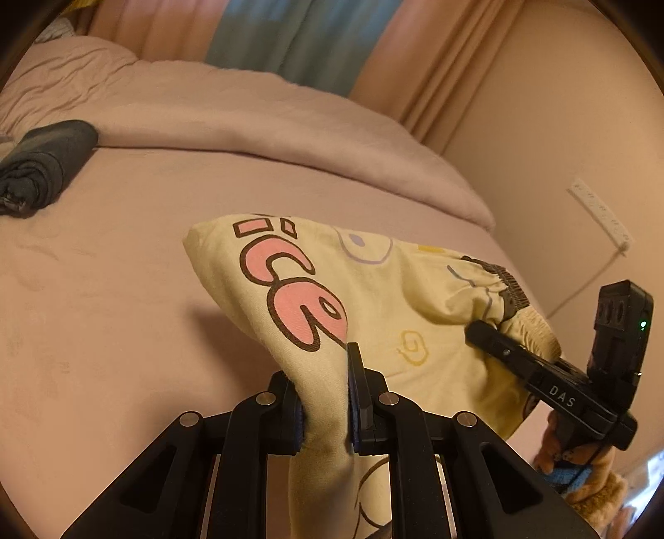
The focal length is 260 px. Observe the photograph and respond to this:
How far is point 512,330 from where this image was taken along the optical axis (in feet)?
0.530

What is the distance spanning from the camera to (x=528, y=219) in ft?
2.999

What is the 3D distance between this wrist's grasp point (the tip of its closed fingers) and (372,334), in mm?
33

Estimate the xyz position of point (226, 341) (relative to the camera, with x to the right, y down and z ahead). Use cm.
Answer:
(-9.1, 5.2, 20.7)

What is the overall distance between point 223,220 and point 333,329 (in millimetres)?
75

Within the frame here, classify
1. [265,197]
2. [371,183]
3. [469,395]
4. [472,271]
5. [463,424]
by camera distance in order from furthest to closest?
[371,183], [265,197], [472,271], [469,395], [463,424]

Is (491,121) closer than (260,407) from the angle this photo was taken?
No

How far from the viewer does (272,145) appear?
1.449ft

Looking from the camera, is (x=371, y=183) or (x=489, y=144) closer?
(x=371, y=183)

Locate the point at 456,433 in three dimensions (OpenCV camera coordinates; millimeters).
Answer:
(37, 44, 58)

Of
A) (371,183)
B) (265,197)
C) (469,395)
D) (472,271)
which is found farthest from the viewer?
(371,183)

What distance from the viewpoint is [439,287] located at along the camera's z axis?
0.597ft

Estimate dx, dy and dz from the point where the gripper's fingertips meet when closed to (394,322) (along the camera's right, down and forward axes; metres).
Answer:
(0.043, -0.008, 0.032)

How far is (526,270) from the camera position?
923 millimetres

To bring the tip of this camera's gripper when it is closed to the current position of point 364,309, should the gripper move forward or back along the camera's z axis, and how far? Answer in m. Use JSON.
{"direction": "forward", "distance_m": 0.023}

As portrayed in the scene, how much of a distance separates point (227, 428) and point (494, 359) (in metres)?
0.189

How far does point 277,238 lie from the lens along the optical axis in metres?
0.120

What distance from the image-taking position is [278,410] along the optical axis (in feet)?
0.239

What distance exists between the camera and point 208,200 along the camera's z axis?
0.321 m

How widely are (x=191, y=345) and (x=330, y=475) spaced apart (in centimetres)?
16.6

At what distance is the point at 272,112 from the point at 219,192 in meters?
0.275

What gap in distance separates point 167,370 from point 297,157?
452 millimetres

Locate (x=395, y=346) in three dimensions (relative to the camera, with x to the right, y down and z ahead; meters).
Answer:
(0.041, 0.040, 0.153)

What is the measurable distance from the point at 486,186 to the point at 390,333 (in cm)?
137.3

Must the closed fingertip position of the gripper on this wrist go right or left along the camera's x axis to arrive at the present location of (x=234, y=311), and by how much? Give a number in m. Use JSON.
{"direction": "left", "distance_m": 0.041}

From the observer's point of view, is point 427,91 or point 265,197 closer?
point 265,197

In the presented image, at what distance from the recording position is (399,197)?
1.958ft
